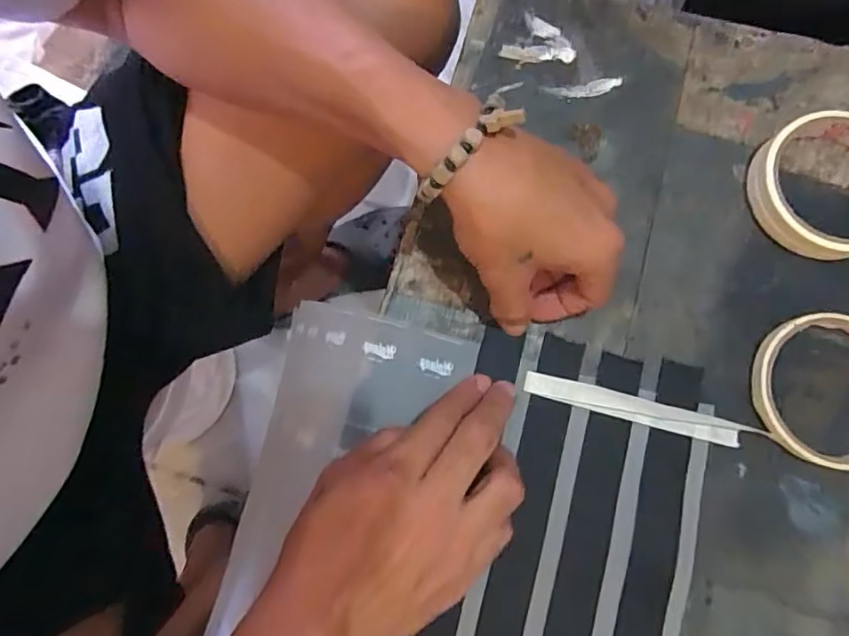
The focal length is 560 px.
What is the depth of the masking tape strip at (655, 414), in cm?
33.1
